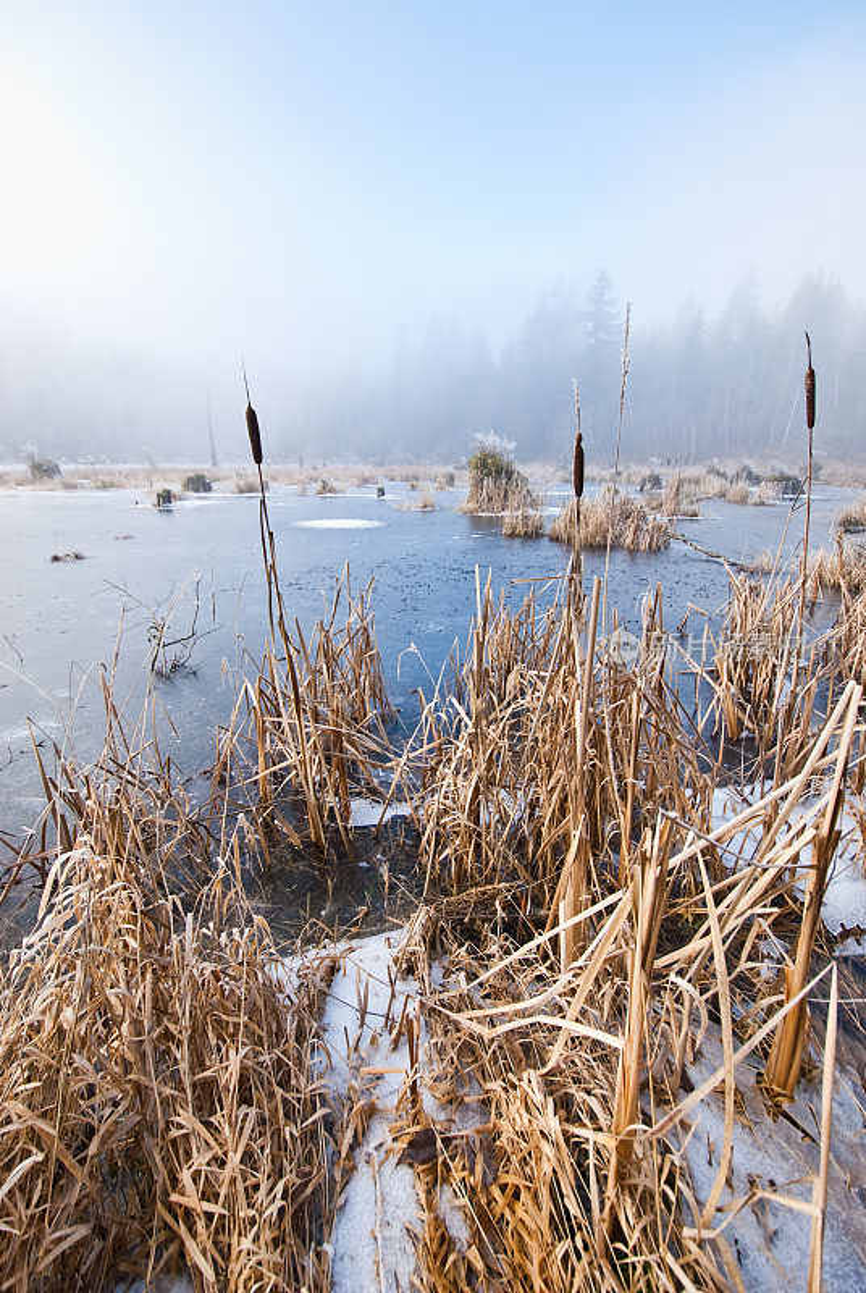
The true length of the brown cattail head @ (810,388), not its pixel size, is 0.23 m.
